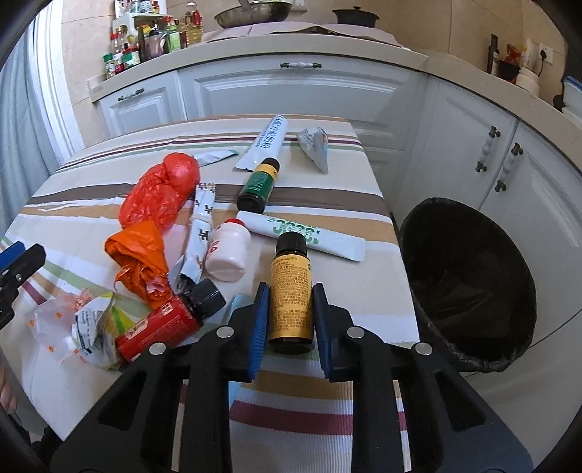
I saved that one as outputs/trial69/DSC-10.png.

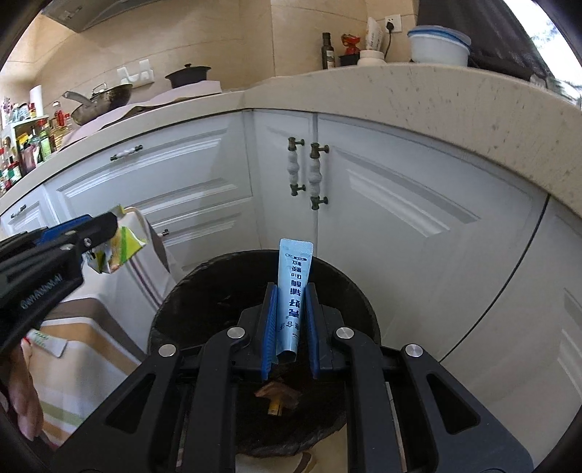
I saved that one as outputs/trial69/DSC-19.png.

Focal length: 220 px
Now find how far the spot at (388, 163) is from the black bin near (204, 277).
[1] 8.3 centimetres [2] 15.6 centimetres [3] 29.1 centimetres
3
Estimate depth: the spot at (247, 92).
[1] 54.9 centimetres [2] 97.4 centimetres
1
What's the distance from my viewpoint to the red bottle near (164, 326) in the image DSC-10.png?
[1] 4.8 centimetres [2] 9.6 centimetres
2
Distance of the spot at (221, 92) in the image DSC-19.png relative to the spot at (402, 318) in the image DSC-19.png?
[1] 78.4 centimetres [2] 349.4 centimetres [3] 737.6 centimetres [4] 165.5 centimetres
1
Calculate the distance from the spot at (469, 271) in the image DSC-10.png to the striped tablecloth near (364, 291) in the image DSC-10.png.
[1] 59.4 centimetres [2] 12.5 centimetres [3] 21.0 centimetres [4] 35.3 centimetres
4
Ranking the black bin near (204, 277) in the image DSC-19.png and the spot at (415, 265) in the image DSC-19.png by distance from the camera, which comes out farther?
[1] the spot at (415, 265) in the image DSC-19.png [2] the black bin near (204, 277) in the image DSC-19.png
2
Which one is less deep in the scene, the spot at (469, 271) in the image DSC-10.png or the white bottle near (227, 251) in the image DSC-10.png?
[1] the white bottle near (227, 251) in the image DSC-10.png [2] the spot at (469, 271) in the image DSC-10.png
1
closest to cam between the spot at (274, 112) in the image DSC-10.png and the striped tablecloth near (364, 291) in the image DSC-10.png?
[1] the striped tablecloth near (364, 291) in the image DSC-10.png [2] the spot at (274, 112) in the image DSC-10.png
1
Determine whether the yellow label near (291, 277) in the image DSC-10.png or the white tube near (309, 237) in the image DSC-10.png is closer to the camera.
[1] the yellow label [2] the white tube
1
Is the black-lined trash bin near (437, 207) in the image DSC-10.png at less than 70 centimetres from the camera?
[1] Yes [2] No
1
